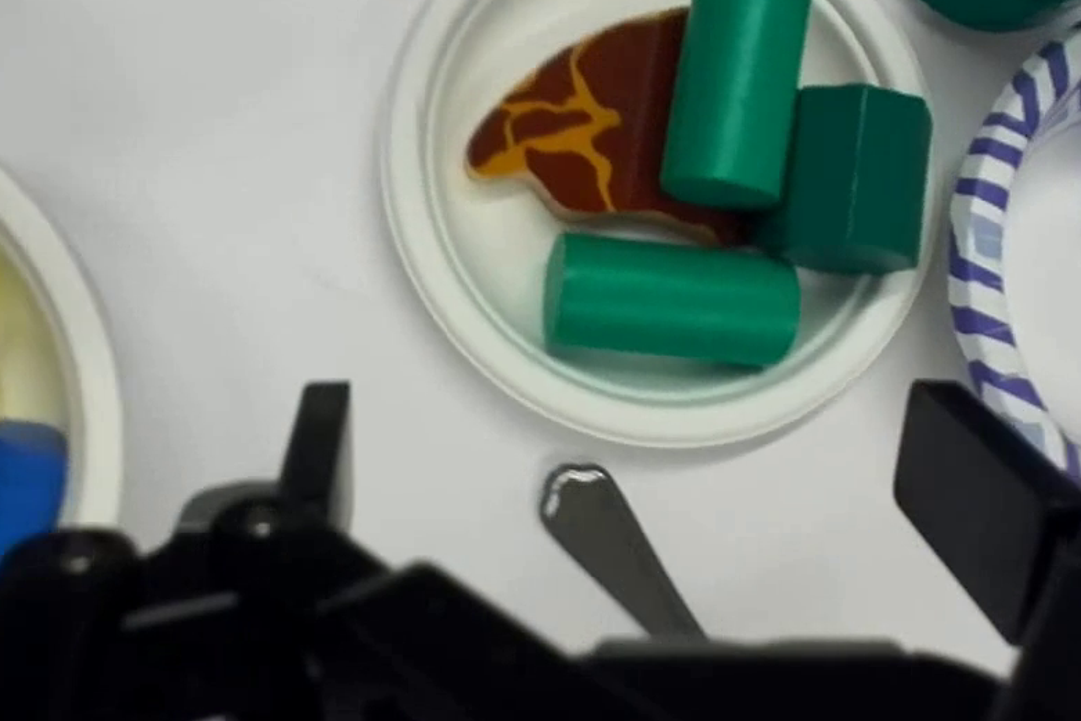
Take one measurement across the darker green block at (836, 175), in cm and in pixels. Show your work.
True span ≈ 3.4 cm
Opposite edges: (788, 168), (925, 189)
Span in pixels = √((925 − 788)² + (189 − 168)²) = 139 px
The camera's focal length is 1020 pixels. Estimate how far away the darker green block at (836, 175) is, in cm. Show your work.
Depth = focal length × true span ÷ span in pixels = 1020 × 3.4 ÷ 139 = 24.9 cm
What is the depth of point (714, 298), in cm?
25.8
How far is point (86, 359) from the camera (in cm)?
21.3
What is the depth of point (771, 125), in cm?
25.0
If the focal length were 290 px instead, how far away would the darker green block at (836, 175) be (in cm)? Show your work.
Depth = focal length × true span ÷ span in pixels = 290 × 3.4 ÷ 139 = 7.1 cm
